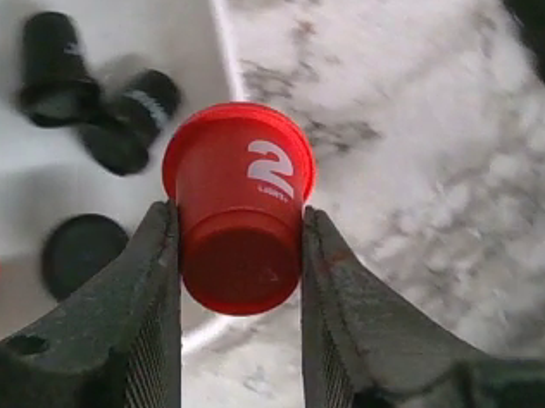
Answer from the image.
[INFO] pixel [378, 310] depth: 90 mm
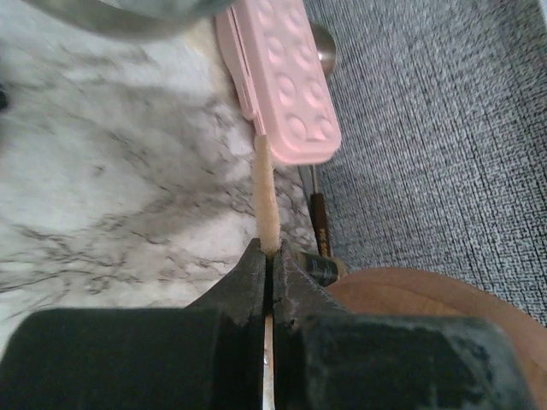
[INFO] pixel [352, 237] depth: 484 mm
